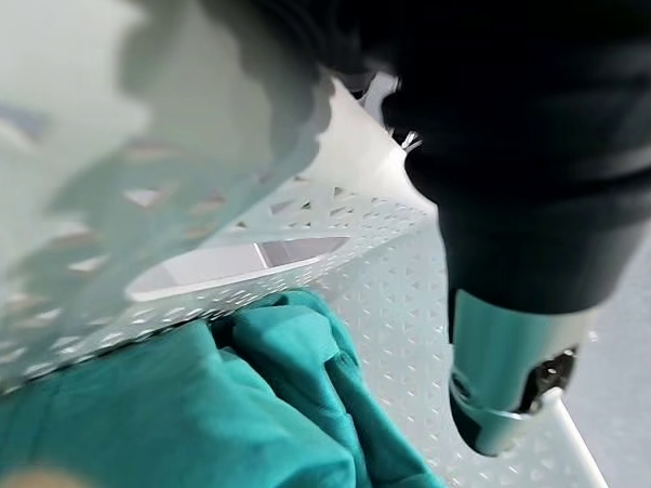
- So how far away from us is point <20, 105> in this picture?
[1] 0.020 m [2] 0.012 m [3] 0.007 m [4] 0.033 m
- 4
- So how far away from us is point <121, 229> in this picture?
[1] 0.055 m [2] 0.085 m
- 1
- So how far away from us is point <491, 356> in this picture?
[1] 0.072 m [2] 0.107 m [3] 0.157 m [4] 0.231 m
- 1
